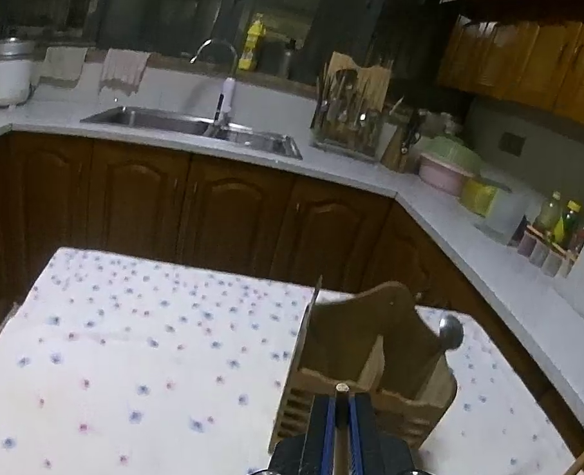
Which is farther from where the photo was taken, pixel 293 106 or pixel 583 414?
pixel 293 106

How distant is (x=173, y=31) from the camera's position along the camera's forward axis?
1.697 metres

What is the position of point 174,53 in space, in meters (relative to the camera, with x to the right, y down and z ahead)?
(-0.579, -0.908, 1.735)

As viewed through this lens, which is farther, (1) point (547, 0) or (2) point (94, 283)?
(1) point (547, 0)

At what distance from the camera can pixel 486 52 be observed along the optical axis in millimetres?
1405

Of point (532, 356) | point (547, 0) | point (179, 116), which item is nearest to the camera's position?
point (532, 356)

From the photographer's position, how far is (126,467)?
0.957 ft

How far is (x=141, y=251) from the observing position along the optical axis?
1.377 metres

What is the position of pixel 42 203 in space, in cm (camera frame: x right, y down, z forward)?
(-91.2, -16.2, 125.1)

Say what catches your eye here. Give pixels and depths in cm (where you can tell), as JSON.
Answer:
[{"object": "wooden utensil holder", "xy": [376, 371], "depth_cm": 31.0}, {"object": "dotted tablecloth", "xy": [99, 397], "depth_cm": 35.4}, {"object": "utensil rack", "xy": [353, 120], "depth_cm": 159.6}, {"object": "sink", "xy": [192, 126]}]

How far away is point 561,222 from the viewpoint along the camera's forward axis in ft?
3.621

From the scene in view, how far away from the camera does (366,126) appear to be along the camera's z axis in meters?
1.619

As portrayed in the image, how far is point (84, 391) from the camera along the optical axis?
354mm

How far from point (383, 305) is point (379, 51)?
1.811m

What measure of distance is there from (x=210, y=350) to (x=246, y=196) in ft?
2.994

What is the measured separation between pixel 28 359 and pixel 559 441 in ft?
2.357

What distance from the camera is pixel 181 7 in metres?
1.659

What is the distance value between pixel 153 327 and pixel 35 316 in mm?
163
